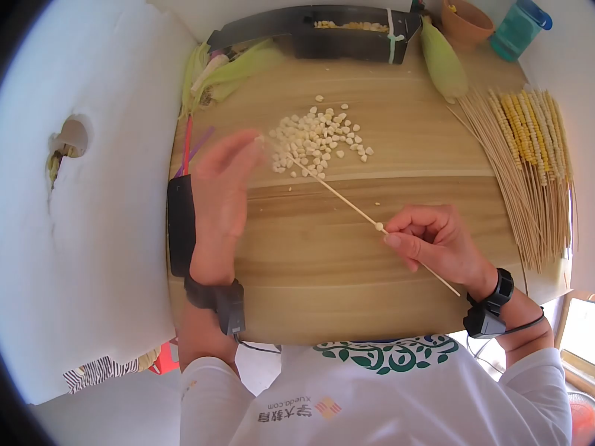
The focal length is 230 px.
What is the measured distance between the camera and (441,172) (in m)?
0.268

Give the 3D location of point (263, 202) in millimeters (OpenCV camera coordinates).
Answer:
(-48, -29, 320)

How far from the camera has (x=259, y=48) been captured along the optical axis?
1.049 feet

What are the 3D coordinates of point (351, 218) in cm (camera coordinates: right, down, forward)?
(7.1, -0.6, 29.4)

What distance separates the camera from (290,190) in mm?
312

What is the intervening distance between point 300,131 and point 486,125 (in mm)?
308

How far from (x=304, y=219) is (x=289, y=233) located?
0.028 metres

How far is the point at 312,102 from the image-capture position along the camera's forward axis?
0.311 m

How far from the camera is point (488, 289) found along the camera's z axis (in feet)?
0.606

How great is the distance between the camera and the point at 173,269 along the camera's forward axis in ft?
1.100

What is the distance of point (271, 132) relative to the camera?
0.320 metres

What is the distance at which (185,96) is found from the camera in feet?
1.148

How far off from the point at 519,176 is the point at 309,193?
0.347m

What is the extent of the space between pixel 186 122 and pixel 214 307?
32.4 centimetres

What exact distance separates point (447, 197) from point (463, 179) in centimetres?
4.1

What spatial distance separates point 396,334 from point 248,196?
0.288 meters

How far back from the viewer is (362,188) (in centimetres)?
29.1

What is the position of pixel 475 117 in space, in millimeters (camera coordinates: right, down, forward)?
(282, -173, 254)
